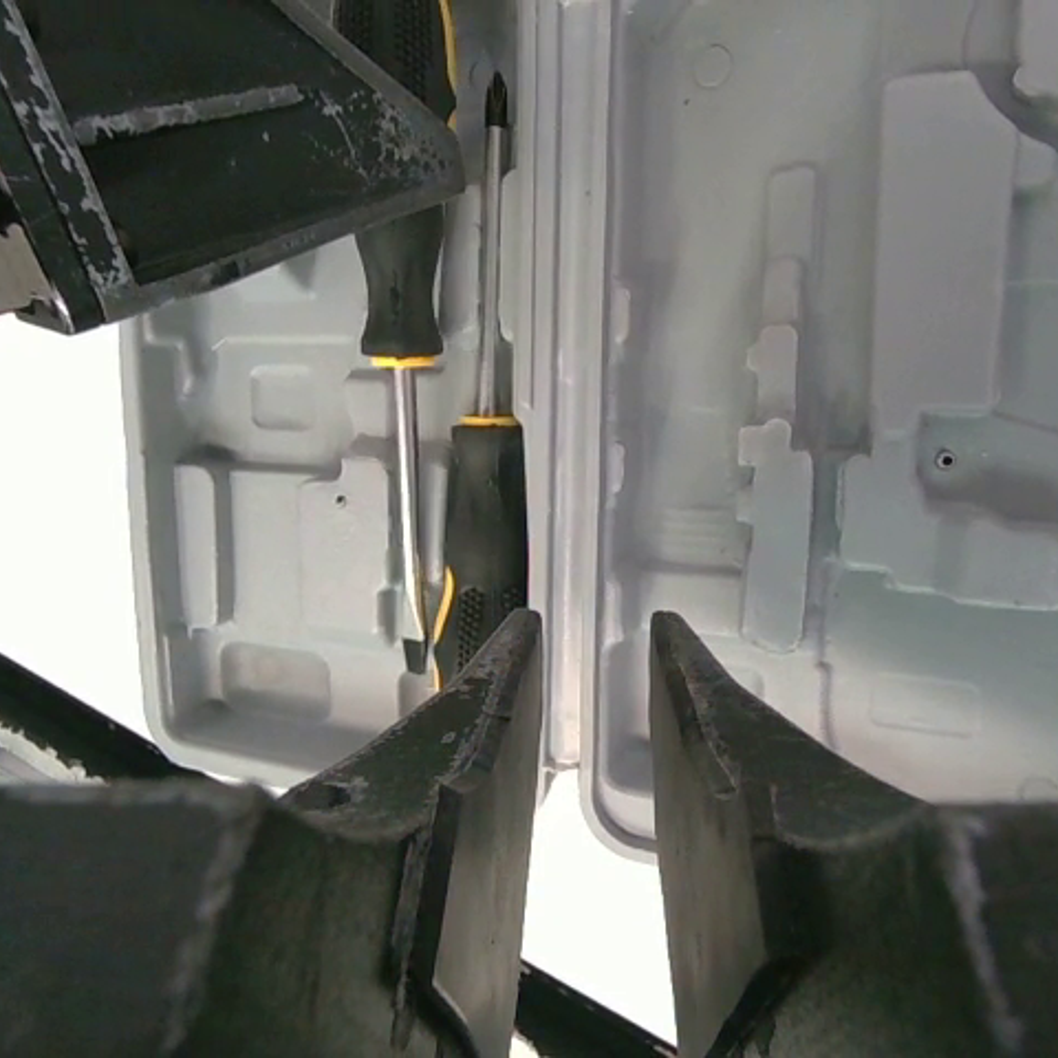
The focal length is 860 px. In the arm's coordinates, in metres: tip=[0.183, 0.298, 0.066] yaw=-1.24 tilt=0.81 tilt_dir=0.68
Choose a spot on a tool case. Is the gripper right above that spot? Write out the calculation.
Tool case: at (902, 298)
Where the gripper would land: (669, 571)
Offset right in the image: about 0.049 m
Offset up in the image: about 0.058 m
Image right, in the arm's axes = (cos(yaw), sin(yaw)) = (cos(-1.24), sin(-1.24)) = (0.325, -0.946)
Image up, in the arm's axes = (-sin(yaw), cos(yaw)) = (0.946, 0.325)
Move = offset right * image right + offset up * image up = 0.049 * (0.325, -0.946) + 0.058 * (0.946, 0.325) = (0.071, -0.028) m
Target = tip + move = (0.183, 0.298) + (0.071, -0.028) = (0.254, 0.270) m
Distance to move = sqrt(0.071^2 + (-0.028)^2) = 0.076 m
Lined up (within 0.02 m)? 0.076 >= 0.02, so no
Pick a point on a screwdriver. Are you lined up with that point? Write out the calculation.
Screwdriver: at (488, 505)
Where the gripper would land: (669, 571)
Offset right in the image: about -0.037 m
Offset up in the image: about 0.016 m
Image right, in the arm's axes = (cos(yaw), sin(yaw)) = (cos(-1.24), sin(-1.24)) = (0.325, -0.946)
Image up, in the arm's axes = (-sin(yaw), cos(yaw)) = (0.946, 0.325)
Move = offset right * image right + offset up * image up = -0.037 * (0.325, -0.946) + 0.016 * (0.946, 0.325) = (0.003, 0.040) m
Target = tip + move = (0.183, 0.298) + (0.003, 0.040) = (0.186, 0.338) m
Distance to move = sqrt(0.003^2 + 0.040^2) = 0.040 m
Lined up (within 0.02 m)? 0.040 >= 0.02, so no
